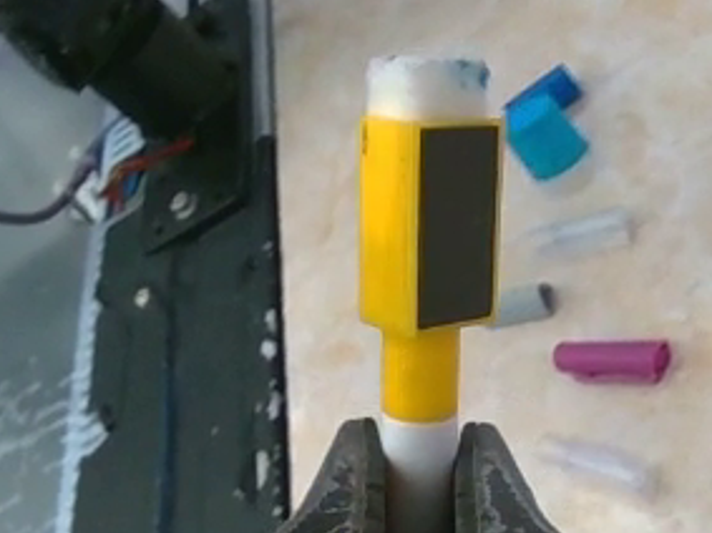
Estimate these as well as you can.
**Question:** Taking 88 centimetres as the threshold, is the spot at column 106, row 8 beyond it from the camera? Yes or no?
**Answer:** No.

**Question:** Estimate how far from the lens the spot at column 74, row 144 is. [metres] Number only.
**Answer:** 0.715

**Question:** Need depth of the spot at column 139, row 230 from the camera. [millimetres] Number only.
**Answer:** 606

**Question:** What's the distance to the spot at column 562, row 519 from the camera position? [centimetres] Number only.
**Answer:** 35.2

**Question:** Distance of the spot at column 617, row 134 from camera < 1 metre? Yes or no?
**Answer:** Yes.

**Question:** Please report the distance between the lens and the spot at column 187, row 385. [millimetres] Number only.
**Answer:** 510

